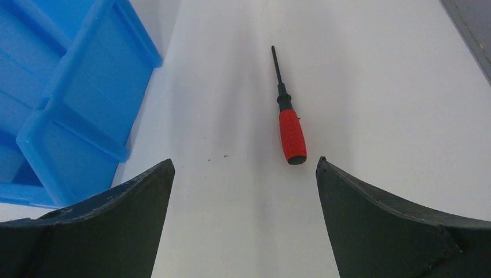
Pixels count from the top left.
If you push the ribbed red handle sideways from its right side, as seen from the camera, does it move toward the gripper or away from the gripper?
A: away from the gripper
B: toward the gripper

B

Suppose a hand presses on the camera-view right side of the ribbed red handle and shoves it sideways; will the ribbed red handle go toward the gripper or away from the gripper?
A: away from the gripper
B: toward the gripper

B

